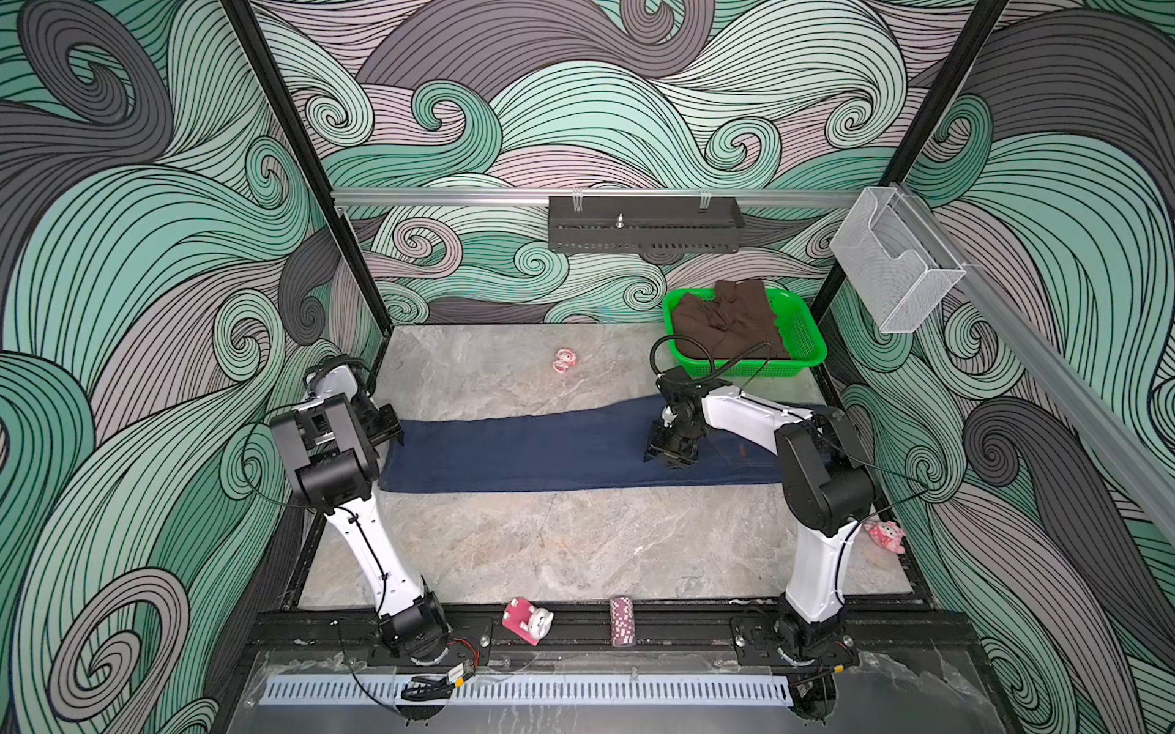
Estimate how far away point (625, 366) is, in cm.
116.5
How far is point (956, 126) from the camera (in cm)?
81.3
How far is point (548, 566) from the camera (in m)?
0.833
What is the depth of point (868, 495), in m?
0.531
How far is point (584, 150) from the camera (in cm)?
91.9
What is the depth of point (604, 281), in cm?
119.5
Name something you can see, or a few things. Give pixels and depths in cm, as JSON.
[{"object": "horizontal aluminium back rail", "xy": [613, 197], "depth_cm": 94.7}, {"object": "brown folded trousers", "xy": [732, 324], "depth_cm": 115.7}, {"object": "small pink white toy", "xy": [565, 358], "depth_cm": 113.4}, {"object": "pink white clip object", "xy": [533, 624], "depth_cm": 69.7}, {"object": "black base rail", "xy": [580, 633], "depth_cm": 77.1}, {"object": "right aluminium side rail", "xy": [1054, 362], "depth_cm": 62.2}]
